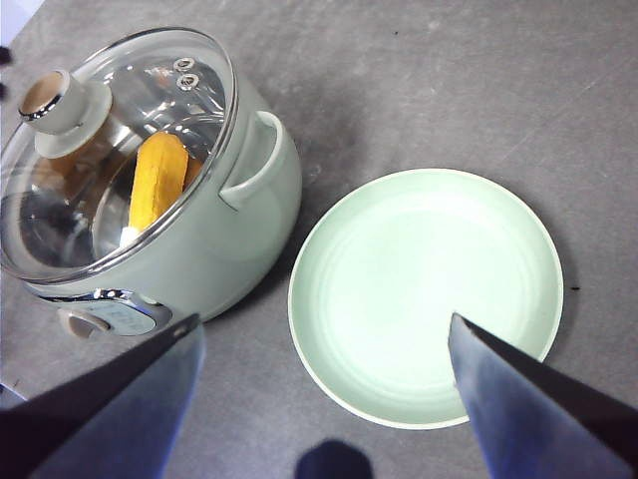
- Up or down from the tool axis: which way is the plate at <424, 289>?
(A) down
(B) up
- A
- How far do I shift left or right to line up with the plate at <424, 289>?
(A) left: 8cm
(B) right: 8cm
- B
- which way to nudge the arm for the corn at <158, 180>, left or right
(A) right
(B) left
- B
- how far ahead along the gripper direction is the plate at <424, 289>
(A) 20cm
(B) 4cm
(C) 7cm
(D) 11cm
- A
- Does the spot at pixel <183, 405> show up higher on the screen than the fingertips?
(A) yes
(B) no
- B
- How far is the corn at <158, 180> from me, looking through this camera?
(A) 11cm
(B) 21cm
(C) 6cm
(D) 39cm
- D
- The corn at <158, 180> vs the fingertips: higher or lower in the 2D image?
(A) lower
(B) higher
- B
